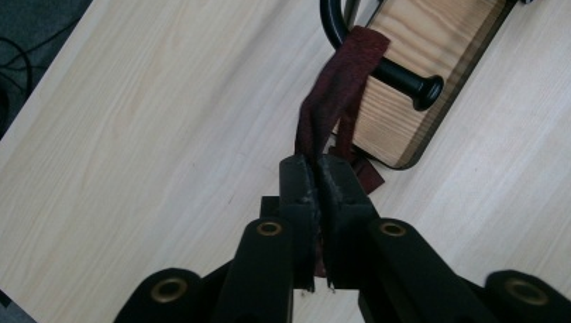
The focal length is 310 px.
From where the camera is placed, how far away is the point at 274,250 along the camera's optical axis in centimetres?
6.6

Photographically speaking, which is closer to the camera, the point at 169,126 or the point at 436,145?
the point at 436,145

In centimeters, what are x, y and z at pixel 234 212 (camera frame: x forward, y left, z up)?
(30.0, 5.0, -5.0)

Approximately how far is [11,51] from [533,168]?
4.769 feet

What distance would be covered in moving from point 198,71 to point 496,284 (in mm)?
308

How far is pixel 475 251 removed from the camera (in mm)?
272

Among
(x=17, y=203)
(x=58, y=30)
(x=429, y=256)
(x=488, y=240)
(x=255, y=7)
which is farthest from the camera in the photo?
(x=58, y=30)

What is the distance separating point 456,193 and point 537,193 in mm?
69

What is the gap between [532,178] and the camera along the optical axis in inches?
10.63

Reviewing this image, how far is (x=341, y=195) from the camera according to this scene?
0.274ft

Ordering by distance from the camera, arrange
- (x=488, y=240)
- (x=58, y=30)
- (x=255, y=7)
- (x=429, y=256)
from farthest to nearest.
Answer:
1. (x=58, y=30)
2. (x=255, y=7)
3. (x=488, y=240)
4. (x=429, y=256)

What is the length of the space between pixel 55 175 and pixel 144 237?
4.84 inches

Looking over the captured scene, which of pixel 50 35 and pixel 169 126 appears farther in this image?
pixel 50 35

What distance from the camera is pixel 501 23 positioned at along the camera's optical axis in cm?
27.3

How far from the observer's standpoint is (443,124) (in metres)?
0.282

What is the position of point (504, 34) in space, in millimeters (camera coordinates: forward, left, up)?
(280, -201, 117)

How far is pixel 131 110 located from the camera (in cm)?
31.9

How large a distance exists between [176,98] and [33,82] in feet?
3.487

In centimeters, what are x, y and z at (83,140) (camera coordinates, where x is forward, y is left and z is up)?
(32.5, 21.6, 2.3)

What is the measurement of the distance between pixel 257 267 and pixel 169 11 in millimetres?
335

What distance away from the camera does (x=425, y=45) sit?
0.915 ft

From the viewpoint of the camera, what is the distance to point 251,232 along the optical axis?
0.072m

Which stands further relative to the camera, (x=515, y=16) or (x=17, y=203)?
(x=17, y=203)
